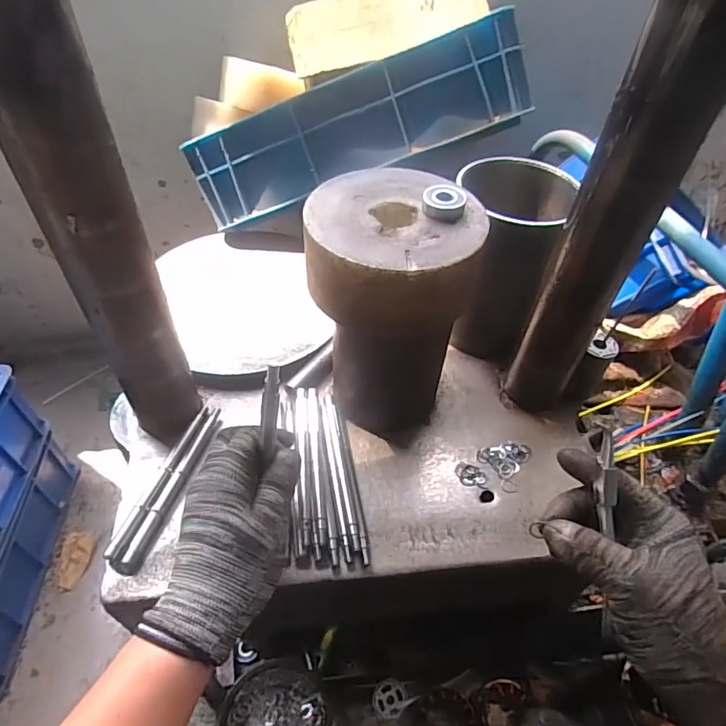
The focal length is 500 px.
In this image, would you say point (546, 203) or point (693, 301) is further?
point (693, 301)

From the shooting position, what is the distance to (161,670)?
28.8 cm

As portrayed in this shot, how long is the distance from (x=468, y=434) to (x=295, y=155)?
0.404 metres

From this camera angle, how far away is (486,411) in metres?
0.545

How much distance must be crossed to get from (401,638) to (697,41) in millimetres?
806

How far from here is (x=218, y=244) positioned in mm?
690

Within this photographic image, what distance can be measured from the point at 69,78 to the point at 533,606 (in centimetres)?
84.4

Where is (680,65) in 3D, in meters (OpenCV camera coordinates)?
(0.192, -0.180, 0.303)

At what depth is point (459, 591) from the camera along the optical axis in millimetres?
814

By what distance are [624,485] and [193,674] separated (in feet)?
0.985

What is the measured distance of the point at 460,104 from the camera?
1.978 feet

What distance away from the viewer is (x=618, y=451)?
59.4cm

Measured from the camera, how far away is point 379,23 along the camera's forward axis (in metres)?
0.617

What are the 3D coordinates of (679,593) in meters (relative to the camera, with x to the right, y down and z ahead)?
(0.184, 0.134, 0.291)

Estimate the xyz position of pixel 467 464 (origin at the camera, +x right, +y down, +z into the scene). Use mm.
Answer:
(104, 101, 499)

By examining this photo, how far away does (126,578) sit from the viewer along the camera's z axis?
0.417 metres

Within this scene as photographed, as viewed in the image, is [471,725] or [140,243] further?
[471,725]

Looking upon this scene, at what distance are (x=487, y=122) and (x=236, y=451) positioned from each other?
0.500 metres

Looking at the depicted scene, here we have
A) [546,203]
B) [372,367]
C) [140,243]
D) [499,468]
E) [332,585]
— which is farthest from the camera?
[332,585]

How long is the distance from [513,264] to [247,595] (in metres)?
0.394

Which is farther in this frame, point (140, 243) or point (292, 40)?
point (292, 40)

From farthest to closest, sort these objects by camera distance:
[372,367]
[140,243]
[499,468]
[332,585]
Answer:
[332,585], [499,468], [372,367], [140,243]

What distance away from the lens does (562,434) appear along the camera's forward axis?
0.524 m
